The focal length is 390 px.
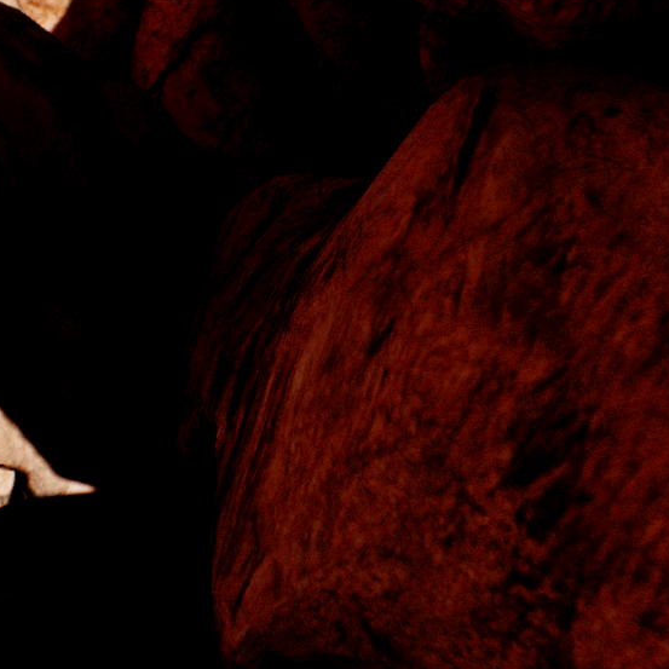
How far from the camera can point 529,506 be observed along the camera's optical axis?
6.83 ft

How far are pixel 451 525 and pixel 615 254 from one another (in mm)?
1752

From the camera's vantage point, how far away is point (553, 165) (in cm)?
243

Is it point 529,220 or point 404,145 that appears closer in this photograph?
point 529,220

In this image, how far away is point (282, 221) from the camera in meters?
6.40

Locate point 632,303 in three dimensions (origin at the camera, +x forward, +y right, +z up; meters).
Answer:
(2.09, 1.53, 0.16)

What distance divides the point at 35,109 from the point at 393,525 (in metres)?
8.07

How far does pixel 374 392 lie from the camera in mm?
2656

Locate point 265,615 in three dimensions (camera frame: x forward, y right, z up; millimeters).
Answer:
(2847, -518, -2070)

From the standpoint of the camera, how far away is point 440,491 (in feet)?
7.69

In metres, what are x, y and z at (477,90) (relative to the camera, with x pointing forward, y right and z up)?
(2.83, 1.01, 1.76)

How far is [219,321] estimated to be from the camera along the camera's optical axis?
558cm

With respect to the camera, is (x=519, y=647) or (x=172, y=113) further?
(x=172, y=113)

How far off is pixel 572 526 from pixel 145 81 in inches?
780

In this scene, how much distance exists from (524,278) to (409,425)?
43.9 inches

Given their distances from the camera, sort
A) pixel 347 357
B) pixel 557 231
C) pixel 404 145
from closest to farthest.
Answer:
pixel 557 231 → pixel 347 357 → pixel 404 145

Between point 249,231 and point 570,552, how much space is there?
6115 millimetres

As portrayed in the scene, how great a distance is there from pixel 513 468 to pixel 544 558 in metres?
0.43

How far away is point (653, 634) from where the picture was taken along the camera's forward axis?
179 cm

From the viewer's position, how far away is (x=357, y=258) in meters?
3.14

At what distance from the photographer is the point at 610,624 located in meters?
1.86

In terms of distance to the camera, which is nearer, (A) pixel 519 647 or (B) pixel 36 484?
(A) pixel 519 647

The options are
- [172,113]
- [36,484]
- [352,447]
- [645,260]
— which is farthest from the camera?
[172,113]
